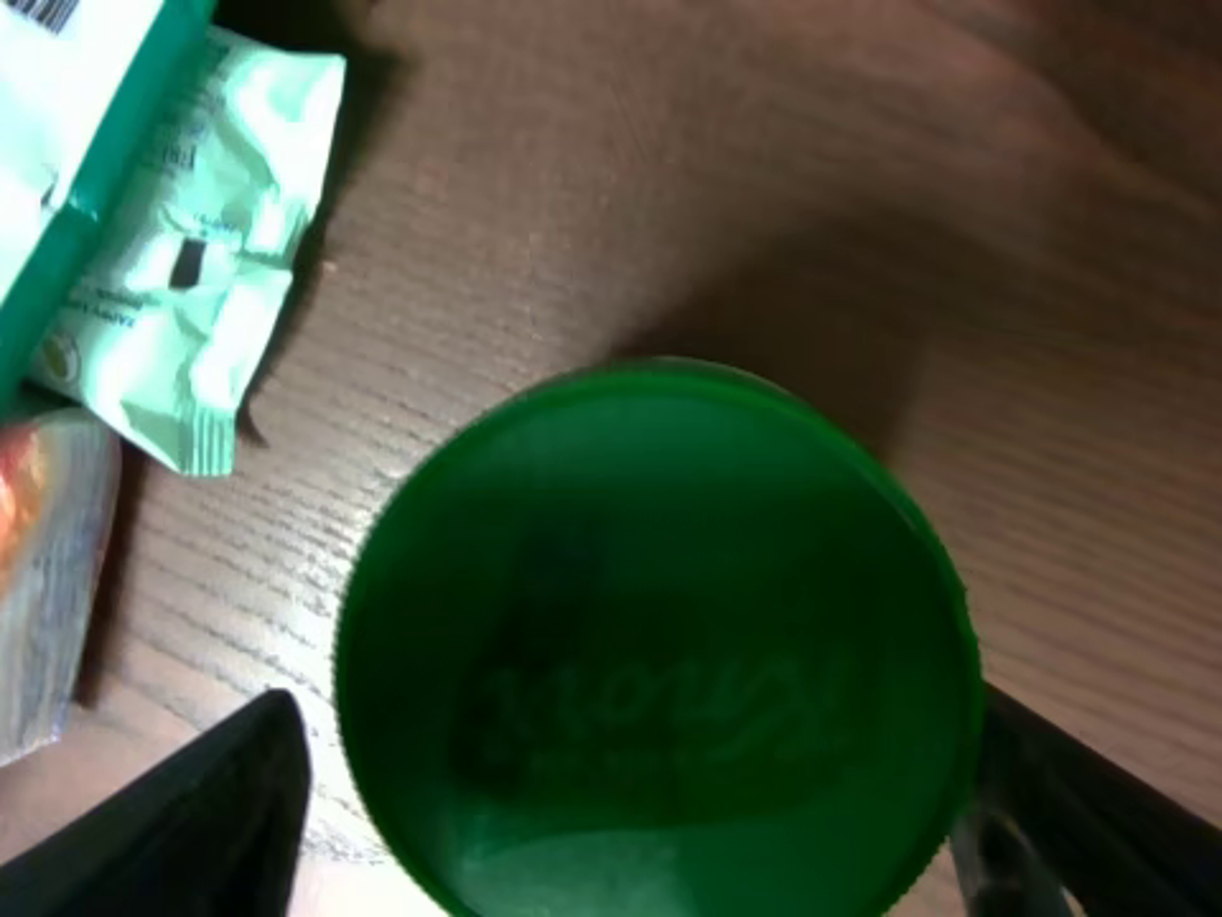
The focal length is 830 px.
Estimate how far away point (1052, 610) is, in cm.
15.9
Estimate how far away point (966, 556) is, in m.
0.16
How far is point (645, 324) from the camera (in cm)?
16.1
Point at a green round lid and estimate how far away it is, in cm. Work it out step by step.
Pixel: (658, 689)
Edges: (339, 639), (971, 639)
Span in pixels = 971 - 339 = 632 px
Actual span ≈ 6.0 cm
Depth = focal length · actual span / span in pixels = 830 · 6.0 / 632 = 7.9 cm
